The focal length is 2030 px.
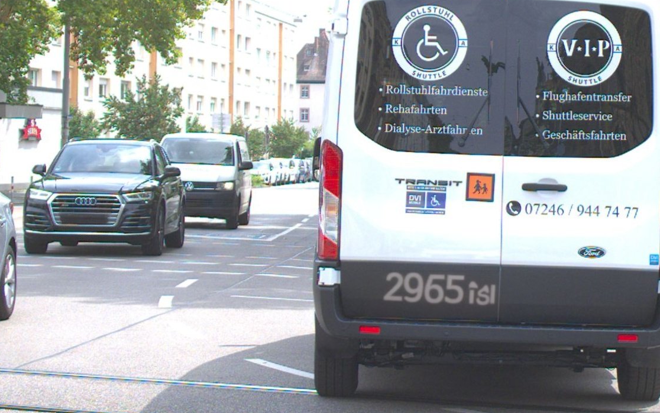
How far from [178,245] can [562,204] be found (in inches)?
727

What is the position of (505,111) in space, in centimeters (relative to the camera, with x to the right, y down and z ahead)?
(89, -48, 1021)

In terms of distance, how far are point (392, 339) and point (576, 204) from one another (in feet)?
3.77

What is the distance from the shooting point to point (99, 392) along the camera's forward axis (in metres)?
12.1

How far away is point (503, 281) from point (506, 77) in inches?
40.1

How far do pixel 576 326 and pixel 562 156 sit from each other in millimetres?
855

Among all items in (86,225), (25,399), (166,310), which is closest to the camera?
(25,399)

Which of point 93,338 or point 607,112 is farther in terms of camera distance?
point 93,338

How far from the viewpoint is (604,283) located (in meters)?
10.2

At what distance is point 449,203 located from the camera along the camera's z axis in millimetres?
10226

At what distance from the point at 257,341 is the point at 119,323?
183 cm

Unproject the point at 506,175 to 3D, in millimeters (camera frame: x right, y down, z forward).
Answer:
(892, -156, 10219)

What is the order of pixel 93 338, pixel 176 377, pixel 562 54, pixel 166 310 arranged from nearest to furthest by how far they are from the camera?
pixel 562 54, pixel 176 377, pixel 93 338, pixel 166 310

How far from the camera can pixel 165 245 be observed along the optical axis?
92.9ft

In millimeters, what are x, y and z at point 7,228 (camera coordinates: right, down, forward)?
(-2498, 171, 15887)

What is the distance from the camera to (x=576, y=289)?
33.3 feet

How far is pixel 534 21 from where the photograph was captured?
1027 centimetres

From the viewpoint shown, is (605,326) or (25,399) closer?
(605,326)

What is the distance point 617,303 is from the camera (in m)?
10.2

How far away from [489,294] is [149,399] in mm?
2429

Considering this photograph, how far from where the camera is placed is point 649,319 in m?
10.2

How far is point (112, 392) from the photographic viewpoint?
12.1m

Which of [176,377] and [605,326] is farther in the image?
[176,377]
